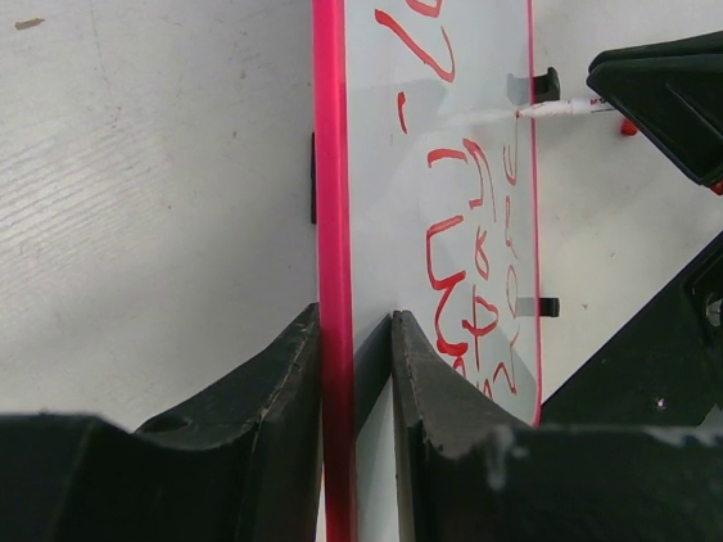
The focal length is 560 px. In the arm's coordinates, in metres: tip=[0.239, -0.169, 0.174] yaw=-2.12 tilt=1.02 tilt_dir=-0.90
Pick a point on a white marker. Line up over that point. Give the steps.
White marker: pixel (575, 105)
Going straight down, the gripper lands at: (219, 301)
Gap right in the picture ≈ 0.176 m
Gap up in the picture ≈ 0.110 m
Picture right, in the arm's axes = (cos(yaw), sin(yaw)) = (cos(-2.12), sin(-2.12)) = (-0.522, -0.853)
Picture up, in the arm's axes = (-sin(yaw), cos(yaw)) = (0.853, -0.522)
Move = gap right × picture right + gap up × picture up = 0.176 × (-0.522, -0.853) + 0.110 × (0.853, -0.522) = (0.002, -0.208) m
Target = tip + move = (0.239, -0.169) + (0.002, -0.208) = (0.241, -0.377) m
Distance to move = √(0.002² + (-0.208)²) = 0.208 m
Already lined up (within 0.02 m)? 0.208 ≥ 0.02, so no
